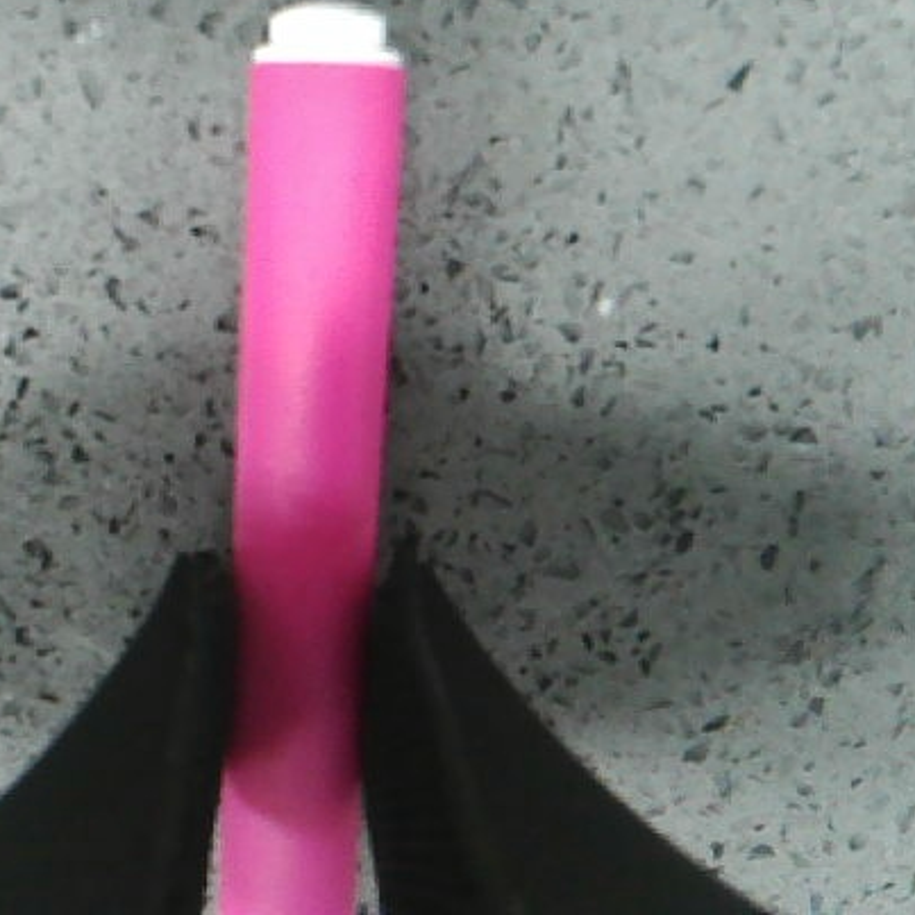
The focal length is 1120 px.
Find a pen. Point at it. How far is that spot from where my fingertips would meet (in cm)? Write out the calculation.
Where the fingertips would meet: pixel (304, 643), depth ~ 11.6 cm
Pen: pixel (316, 464), depth ~ 10.1 cm
Forward = object depth - fingertip depth = 10.1 - 11.6 = -1.5 cm
Right of the fingertips ~ 0.1 cm
Down from the fingertips ~ -2.0 cm
Distance = sqrt(forward**2 + right**2 + down**2) = sqrt((-1.5)**2 + 0.1**2 + (-2.0)**2) = 2.5 cm
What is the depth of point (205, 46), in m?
0.121
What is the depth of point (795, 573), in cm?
13.5
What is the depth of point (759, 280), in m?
0.130
